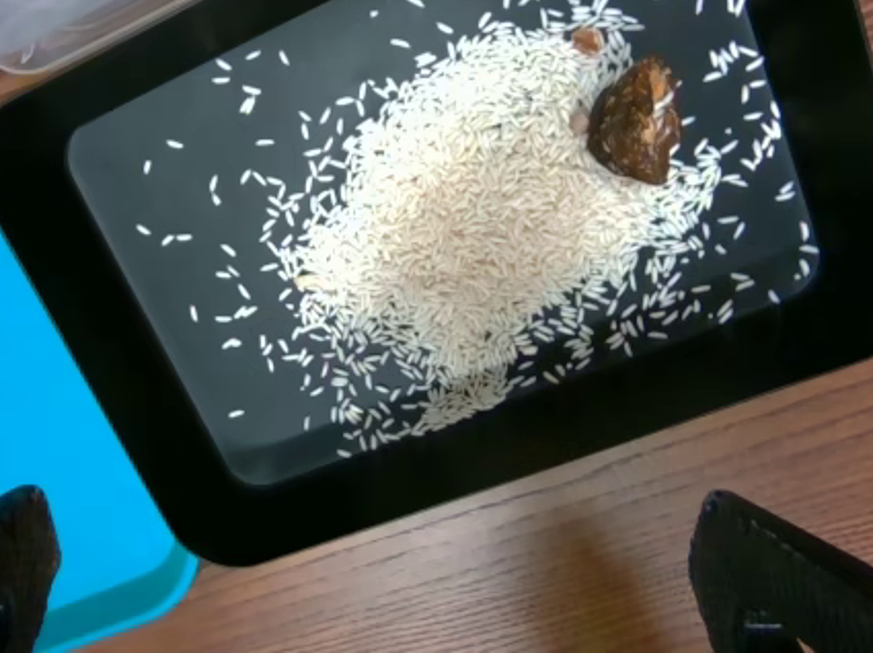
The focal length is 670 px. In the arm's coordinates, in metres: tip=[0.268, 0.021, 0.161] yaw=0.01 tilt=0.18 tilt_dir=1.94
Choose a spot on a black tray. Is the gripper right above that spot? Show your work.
Black tray: at (249, 506)
Spot straight below the gripper: (400, 261)
Gap right in the picture ≈ -0.061 m
Gap up in the picture ≈ -0.105 m
Picture right, in the arm's axes = (cos(yaw), sin(yaw)) = (cos(0.01), sin(0.01)) = (1.000, 0.010)
Picture up, in the arm's axes = (-sin(yaw), cos(yaw)) = (-0.010, 1.000)
Move = gap right × picture right + gap up × picture up = -0.061 × (1.000, 0.010) + (-0.105) × (-0.010, 1.000) = (-0.060, -0.106) m
Target = tip + move = (0.268, 0.021) + (-0.060, -0.106) = (0.208, -0.085) m
Distance to move = √((-0.060)² + (-0.106)²) = 0.122 m
Lined up (within 0.02 m)? 0.122 ≥ 0.02, so no
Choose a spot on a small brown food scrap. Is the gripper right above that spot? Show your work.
Small brown food scrap: at (633, 140)
Spot straight below the gripper: (400, 261)
Gap right in the picture ≈ 0.072 m
Gap up in the picture ≈ 0.046 m
Picture right, in the arm's axes = (cos(yaw), sin(yaw)) = (cos(0.01), sin(0.01)) = (1.000, 0.010)
Picture up, in the arm's axes = (-sin(yaw), cos(yaw)) = (-0.010, 1.000)
Move = gap right × picture right + gap up × picture up = 0.072 × (1.000, 0.010) + 0.046 × (-0.010, 1.000) = (0.072, 0.047) m
Target = tip + move = (0.268, 0.021) + (0.072, 0.047) = (0.340, 0.068) m
Distance to move = √(0.072² + 0.047²) = 0.086 m
Lined up (within 0.02 m)? 0.086 ≥ 0.02, so no
